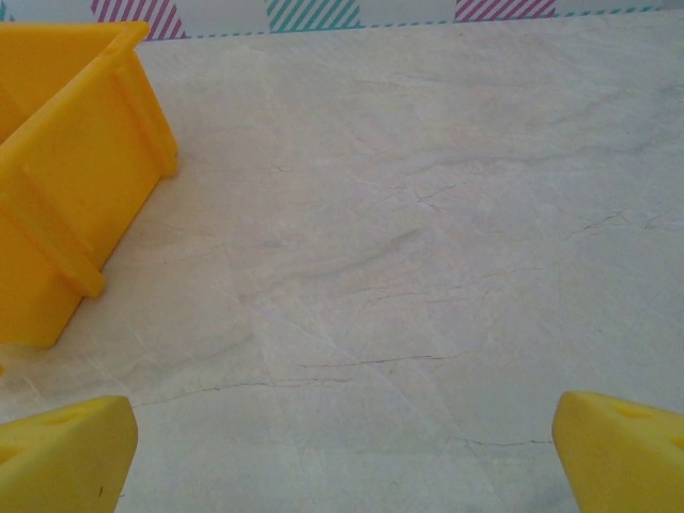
1. Are the gripper fingertips closer than 28 centimeters to the yellow-orange bin at (64, 192)?
A. No
B. Yes
B
